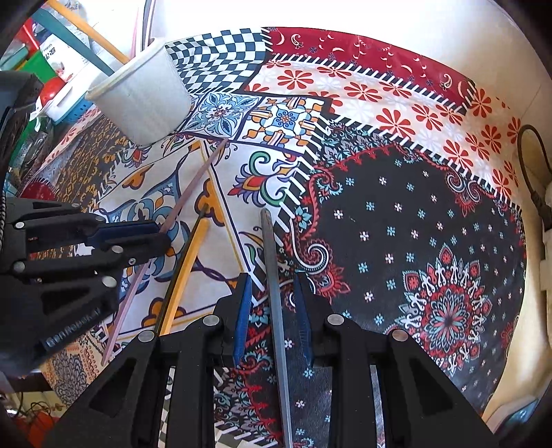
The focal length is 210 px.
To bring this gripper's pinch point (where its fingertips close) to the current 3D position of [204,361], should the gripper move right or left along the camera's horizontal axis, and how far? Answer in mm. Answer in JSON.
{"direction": "left", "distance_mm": 22}

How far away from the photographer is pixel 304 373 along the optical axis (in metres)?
0.107

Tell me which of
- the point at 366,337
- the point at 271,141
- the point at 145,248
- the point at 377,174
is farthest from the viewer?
the point at 271,141

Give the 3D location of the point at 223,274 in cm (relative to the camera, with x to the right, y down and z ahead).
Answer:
(-3.0, 3.1, 13.4)

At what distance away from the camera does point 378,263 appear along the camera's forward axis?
12.2 cm

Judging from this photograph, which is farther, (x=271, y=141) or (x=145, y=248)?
(x=271, y=141)

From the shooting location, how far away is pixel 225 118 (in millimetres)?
178

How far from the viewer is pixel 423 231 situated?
0.122 metres

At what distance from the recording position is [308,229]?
0.136 meters

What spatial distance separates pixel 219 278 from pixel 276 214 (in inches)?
2.24

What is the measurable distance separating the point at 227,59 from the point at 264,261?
0.276m

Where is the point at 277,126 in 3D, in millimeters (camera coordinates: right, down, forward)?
(6, -86, 167)

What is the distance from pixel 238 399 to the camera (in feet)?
0.346

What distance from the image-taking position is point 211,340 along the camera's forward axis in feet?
0.221

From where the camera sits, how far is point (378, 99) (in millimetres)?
164

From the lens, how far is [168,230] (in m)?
0.150

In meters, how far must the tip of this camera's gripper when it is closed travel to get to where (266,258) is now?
0.018

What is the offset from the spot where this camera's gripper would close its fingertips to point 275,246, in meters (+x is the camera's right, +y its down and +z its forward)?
(0.003, -0.024, 0.005)

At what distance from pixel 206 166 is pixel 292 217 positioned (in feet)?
0.271

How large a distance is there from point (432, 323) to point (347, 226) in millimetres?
93

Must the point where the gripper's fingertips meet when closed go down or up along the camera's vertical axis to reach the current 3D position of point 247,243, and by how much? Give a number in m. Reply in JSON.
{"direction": "up", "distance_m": 0.026}

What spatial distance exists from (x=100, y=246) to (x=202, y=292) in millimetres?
73

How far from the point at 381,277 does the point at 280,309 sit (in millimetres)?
66

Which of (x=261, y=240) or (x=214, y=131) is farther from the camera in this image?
(x=214, y=131)

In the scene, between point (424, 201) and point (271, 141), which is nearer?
point (424, 201)

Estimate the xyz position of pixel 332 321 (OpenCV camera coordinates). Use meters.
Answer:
(0.024, 0.036, 0.074)

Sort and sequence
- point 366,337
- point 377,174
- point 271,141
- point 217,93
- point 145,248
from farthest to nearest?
1. point 217,93
2. point 271,141
3. point 377,174
4. point 145,248
5. point 366,337
